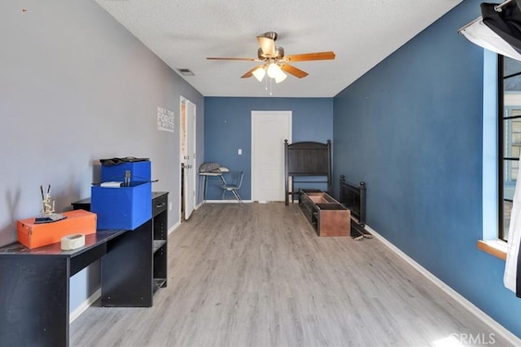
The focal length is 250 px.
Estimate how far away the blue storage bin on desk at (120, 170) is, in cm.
187.0
